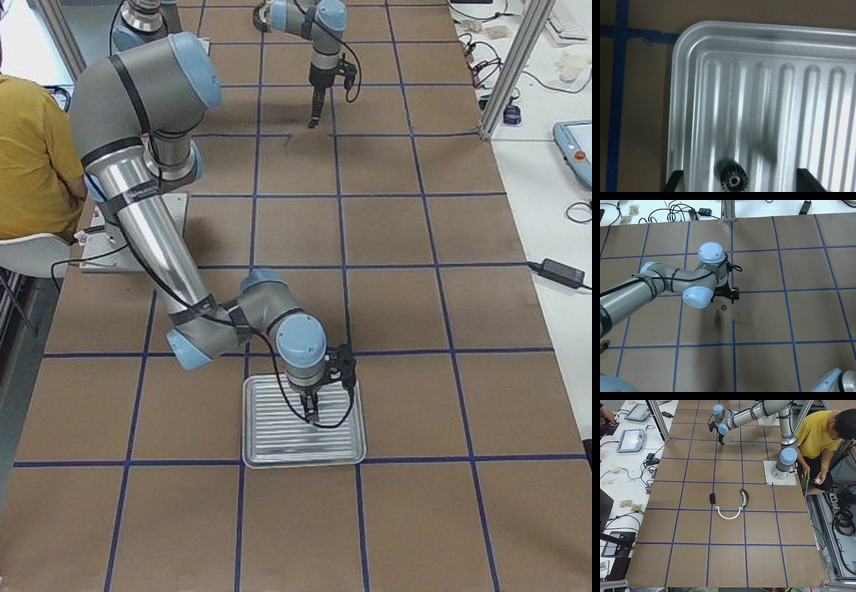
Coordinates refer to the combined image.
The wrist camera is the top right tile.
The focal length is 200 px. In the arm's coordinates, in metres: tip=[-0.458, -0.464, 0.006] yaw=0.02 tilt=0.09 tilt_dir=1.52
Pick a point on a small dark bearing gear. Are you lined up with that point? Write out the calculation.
Small dark bearing gear: pixel (733, 181)
Going straight down, the gripper lands at: (739, 175)
Gap right in the picture ≈ -0.005 m
Gap up in the picture ≈ -0.005 m
Picture right, in the arm's axes = (cos(yaw), sin(yaw)) = (cos(0.02), sin(0.02)) = (1.000, 0.020)
Picture up, in the arm's axes = (-sin(yaw), cos(yaw)) = (-0.020, 1.000)
Move = gap right × picture right + gap up × picture up = -0.005 × (1.000, 0.020) + (-0.005) × (-0.020, 1.000) = (-0.005, -0.005) m
Target = tip + move = (-0.458, -0.464) + (-0.005, -0.005) = (-0.463, -0.469) m
Length of the move = √((-0.005)² + (-0.005)²) = 0.007 m
Lined up (within 0.02 m)? 0.007 < 0.02, so yes
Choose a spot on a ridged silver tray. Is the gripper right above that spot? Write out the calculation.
Ridged silver tray: pixel (715, 43)
Going straight down, the gripper lands at: (739, 175)
Gap right in the picture ≈ -0.017 m
Gap up in the picture ≈ 0.106 m
Picture right, in the arm's axes = (cos(yaw), sin(yaw)) = (cos(0.02), sin(0.02)) = (1.000, 0.020)
Picture up, in the arm's axes = (-sin(yaw), cos(yaw)) = (-0.020, 1.000)
Move = gap right × picture right + gap up × picture up = -0.017 × (1.000, 0.020) + 0.106 × (-0.020, 1.000) = (-0.019, 0.106) m
Target = tip + move = (-0.458, -0.464) + (-0.019, 0.106) = (-0.477, -0.358) m
Length of the move = √((-0.019)² + 0.106²) = 0.108 m
Lined up (within 0.02 m)? 0.108 ≥ 0.02, so no
